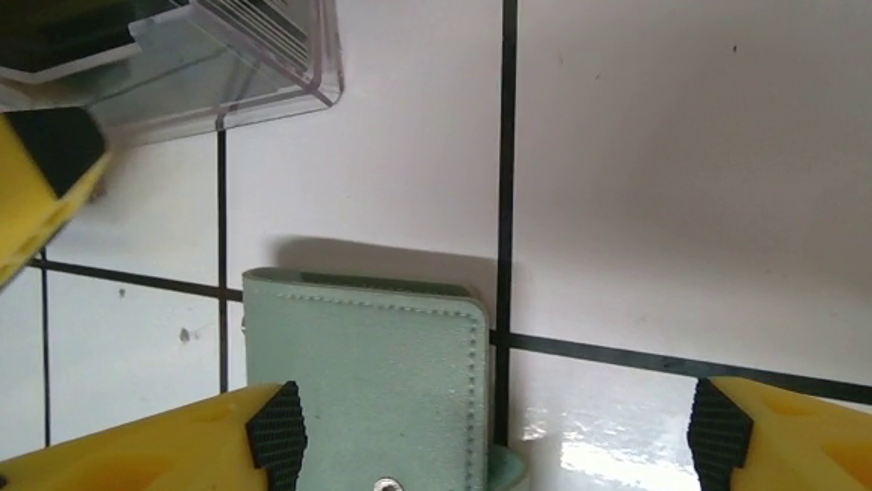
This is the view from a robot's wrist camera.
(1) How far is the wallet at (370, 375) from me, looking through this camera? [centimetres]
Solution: 15.5 cm.
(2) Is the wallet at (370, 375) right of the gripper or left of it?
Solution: Left.
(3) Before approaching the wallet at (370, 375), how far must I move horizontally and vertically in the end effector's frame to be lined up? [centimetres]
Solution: Left by 3.1 cm, then down by 4.0 cm.
